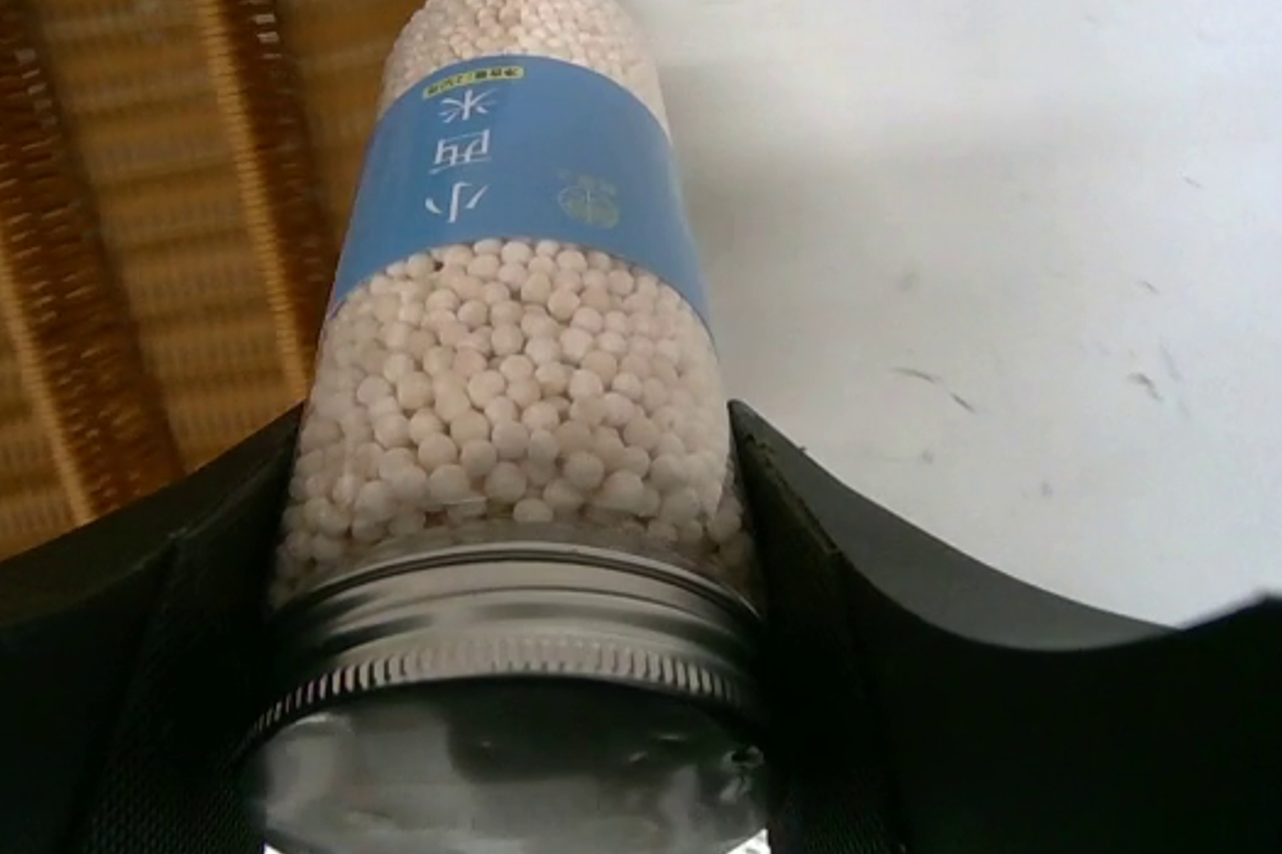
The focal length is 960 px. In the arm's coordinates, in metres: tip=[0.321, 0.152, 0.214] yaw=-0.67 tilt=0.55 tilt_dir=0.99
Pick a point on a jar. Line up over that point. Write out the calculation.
Jar: at (517, 698)
Where the gripper would land: (530, 422)
Offset right in the image ~ 0.006 m
Offset up in the image ~ 0.007 m (measured in the arm's xy plane; from this camera angle, the point appears below the landing spot)
Image right, in the arm's axes = (cos(yaw), sin(yaw)) = (cos(-0.67), sin(-0.67)) = (0.784, -0.621)
Image up, in the arm's axes = (-sin(yaw), cos(yaw)) = (0.621, 0.784)
Move = offset right * image right + offset up * image up = 0.006 * (0.784, -0.621) + 0.007 * (0.621, 0.784) = (0.009, 0.002) m
Target = tip + move = (0.321, 0.152) + (0.009, 0.002) = (0.330, 0.154) m
Distance to move = sqrt(0.009**2 + 0.002**2) = 0.009 m
Lined up already (within 0.02 m)? 0.009 < 0.02, so yes
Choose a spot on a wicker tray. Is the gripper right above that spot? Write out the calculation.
Wicker tray: at (94, 30)
Where the gripper would land: (530, 422)
Offset right in the image ~ -0.167 m
Offset up in the image ~ 0.048 m
Image right, in the arm's axes = (cos(yaw), sin(yaw)) = (cos(-0.67), sin(-0.67)) = (0.784, -0.621)
Image up, in the arm's axes = (-sin(yaw), cos(yaw)) = (0.621, 0.784)
Move = offset right * image right + offset up * image up = -0.167 * (0.784, -0.621) + 0.048 * (0.621, 0.784) = (-0.101, 0.141) m
Target = tip + move = (0.321, 0.152) + (-0.101, 0.141) = (0.220, 0.293) m
Distance to move = sqrt((-0.101)**2 + 0.141**2) = 0.173 m
Lined up (within 0.02 m)? 0.173 >= 0.02, so no
